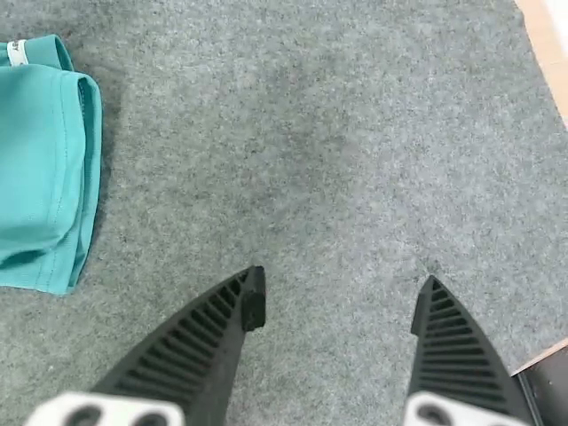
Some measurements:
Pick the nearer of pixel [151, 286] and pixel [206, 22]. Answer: pixel [151, 286]
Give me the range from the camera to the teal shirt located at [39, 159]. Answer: 25.2 cm
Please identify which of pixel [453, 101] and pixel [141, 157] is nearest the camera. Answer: pixel [141, 157]
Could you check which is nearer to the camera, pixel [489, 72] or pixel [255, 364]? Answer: pixel [255, 364]
